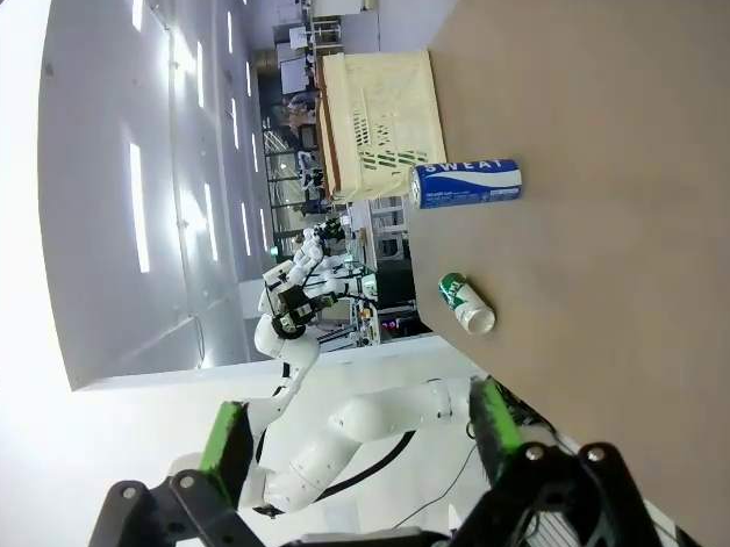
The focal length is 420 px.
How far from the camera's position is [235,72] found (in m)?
5.464

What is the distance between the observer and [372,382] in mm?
1835

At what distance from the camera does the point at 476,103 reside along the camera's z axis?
55.7 cm

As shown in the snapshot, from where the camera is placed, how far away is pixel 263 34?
544.2 cm

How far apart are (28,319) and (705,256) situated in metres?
2.591

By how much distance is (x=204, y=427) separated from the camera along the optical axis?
1846 millimetres

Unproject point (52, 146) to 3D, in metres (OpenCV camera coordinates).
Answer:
(-1.779, -0.733, 1.822)

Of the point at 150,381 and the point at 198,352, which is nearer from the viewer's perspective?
the point at 150,381

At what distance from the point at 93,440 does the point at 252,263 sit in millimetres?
4090

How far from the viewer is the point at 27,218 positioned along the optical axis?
168.2cm

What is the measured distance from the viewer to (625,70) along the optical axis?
0.258 metres

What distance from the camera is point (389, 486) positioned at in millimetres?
1857

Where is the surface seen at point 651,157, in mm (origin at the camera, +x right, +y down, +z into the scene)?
(219, -90, 257)

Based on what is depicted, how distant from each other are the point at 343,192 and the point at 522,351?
399mm

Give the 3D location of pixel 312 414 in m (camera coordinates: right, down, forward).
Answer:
(-0.242, 0.644, 1.822)

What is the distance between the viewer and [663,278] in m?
0.265

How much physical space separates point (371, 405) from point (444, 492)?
1.373 metres

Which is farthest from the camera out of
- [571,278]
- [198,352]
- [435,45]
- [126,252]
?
[198,352]

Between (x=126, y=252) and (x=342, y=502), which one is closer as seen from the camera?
(x=342, y=502)

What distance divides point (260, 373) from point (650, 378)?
1767 mm

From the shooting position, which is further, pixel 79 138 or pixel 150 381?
pixel 79 138

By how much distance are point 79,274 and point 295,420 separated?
61.73 inches

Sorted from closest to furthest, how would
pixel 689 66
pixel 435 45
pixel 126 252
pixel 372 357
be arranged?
pixel 689 66 → pixel 435 45 → pixel 372 357 → pixel 126 252
